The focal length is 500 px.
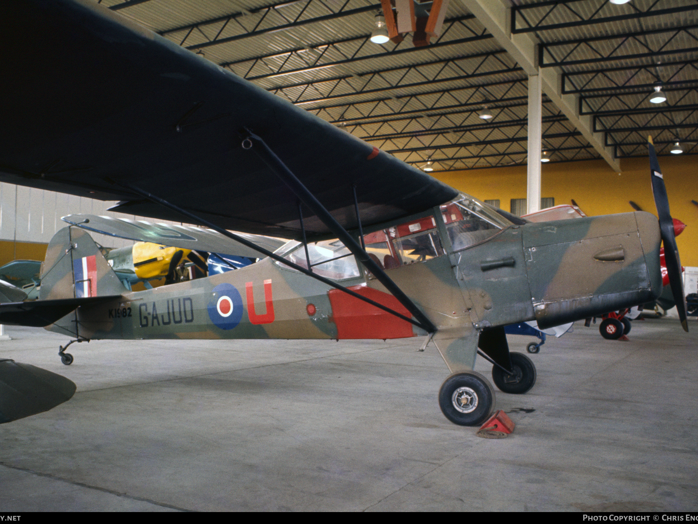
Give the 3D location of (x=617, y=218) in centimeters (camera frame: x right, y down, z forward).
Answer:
(216, -35, 403)

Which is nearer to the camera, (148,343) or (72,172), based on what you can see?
(72,172)

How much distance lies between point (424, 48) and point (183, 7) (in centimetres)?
735

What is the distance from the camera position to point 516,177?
1151 inches

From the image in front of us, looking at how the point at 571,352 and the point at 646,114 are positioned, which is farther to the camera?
the point at 646,114

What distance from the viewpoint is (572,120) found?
18715 mm

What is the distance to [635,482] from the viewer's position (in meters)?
2.65

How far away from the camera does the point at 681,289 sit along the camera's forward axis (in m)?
3.98

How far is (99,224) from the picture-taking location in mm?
6322

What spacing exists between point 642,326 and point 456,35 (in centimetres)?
1070

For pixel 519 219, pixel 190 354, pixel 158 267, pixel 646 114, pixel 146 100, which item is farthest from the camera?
pixel 646 114

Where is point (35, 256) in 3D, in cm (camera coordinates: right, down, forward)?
(-1441, -24, 2253)

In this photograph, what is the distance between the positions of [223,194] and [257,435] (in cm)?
187

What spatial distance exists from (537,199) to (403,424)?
36.6 ft

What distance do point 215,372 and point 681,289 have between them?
516 centimetres

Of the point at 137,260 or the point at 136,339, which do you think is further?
the point at 137,260

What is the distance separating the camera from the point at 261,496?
2.45 meters

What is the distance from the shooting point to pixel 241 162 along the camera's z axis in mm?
3446

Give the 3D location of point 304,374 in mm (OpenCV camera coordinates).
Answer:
(-578, 1453, 6432)

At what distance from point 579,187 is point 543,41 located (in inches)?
579

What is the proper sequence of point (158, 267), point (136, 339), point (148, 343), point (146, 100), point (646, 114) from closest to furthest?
point (146, 100), point (136, 339), point (148, 343), point (158, 267), point (646, 114)

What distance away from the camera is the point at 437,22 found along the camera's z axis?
7776mm

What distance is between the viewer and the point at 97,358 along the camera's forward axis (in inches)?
296
